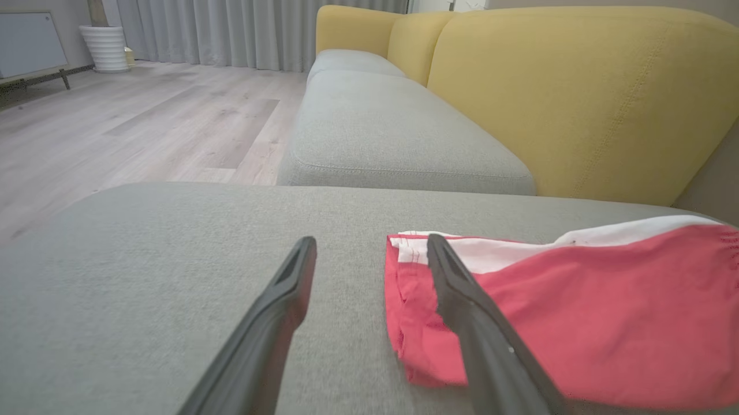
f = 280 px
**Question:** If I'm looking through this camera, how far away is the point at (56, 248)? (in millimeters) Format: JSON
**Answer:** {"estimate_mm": 249}

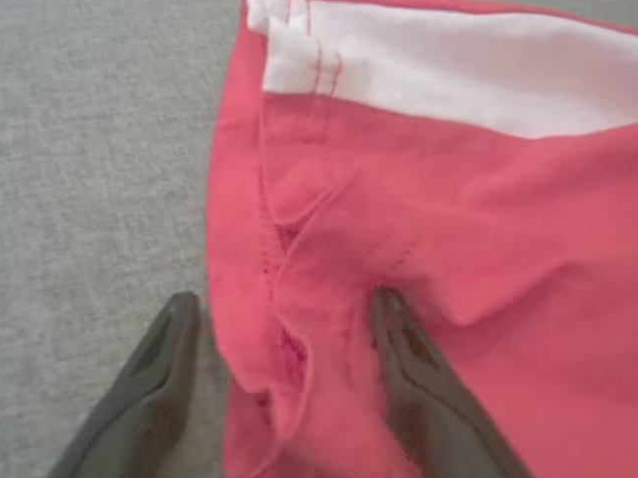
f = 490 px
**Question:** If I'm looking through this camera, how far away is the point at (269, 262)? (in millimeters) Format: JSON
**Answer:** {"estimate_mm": 103}

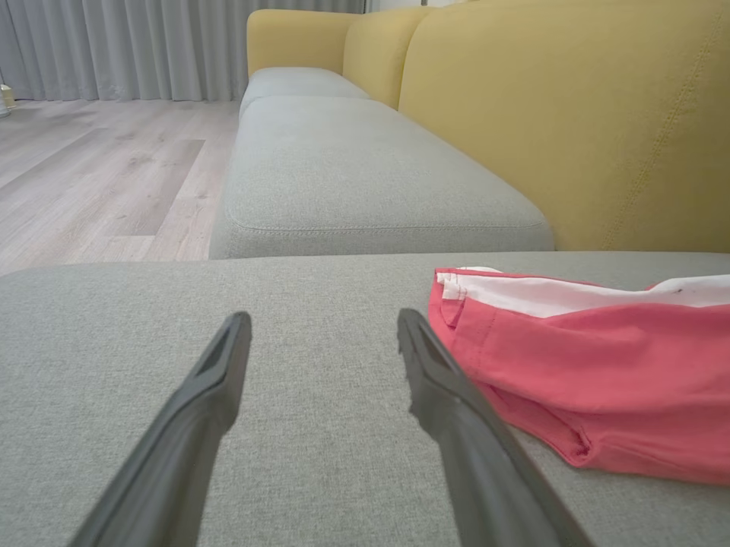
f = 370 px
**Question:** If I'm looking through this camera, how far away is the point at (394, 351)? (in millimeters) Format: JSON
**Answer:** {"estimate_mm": 268}

